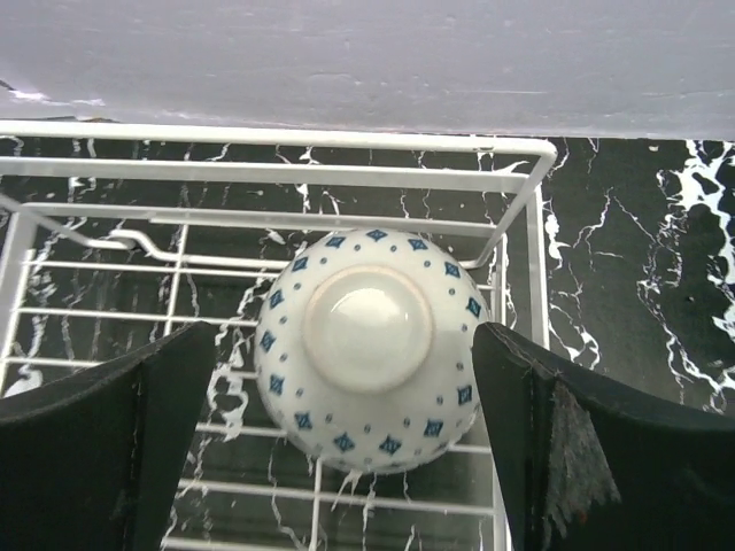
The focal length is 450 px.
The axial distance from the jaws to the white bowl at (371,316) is 1.4 cm.
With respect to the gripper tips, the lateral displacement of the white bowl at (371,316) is 0.9 cm right.
